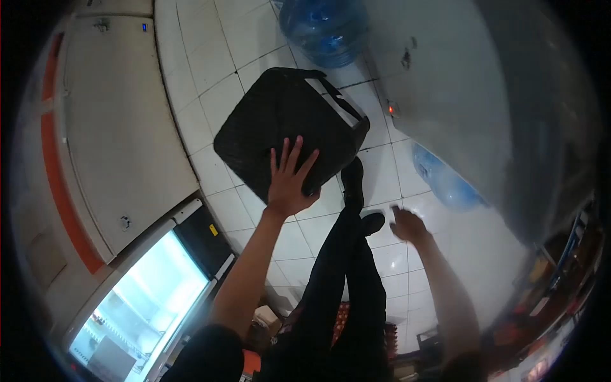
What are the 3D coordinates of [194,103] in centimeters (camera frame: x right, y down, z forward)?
(-71.1, -50.7, 97.0)

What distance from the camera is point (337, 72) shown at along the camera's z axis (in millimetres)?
755

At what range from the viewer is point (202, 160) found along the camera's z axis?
112.3cm

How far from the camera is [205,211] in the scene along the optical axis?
1.185 m

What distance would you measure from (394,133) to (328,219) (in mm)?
583

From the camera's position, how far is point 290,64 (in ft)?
2.560

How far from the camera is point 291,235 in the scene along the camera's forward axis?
1202 millimetres

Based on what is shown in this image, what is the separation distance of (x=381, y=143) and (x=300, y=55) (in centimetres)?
56.5

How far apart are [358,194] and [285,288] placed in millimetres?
1002

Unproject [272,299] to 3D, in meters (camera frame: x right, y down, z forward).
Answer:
(-0.332, 0.985, 1.478)

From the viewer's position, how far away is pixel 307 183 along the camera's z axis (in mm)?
464

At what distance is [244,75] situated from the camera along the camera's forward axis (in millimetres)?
851

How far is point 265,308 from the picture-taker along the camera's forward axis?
1306 mm

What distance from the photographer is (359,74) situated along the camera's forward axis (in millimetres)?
752

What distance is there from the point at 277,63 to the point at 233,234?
1211 millimetres

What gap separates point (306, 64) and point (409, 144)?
1.961 ft

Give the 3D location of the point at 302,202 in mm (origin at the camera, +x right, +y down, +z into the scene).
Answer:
(-20, 37, 461)
